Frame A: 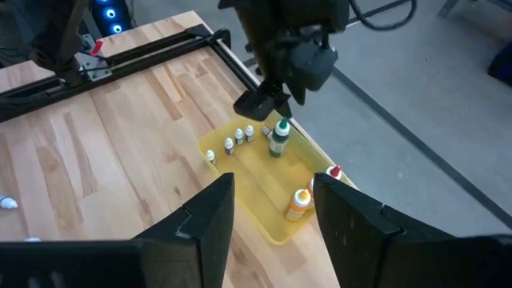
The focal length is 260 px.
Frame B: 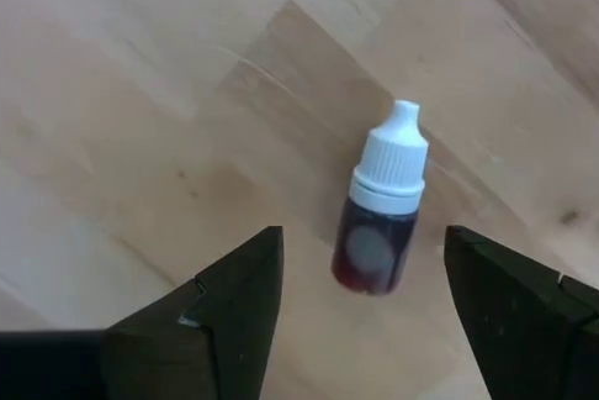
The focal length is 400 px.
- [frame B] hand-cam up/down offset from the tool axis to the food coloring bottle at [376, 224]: 1 centimetre up
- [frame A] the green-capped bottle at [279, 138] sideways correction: 4 centimetres to the right
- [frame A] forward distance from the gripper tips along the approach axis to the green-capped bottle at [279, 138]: 39 centimetres
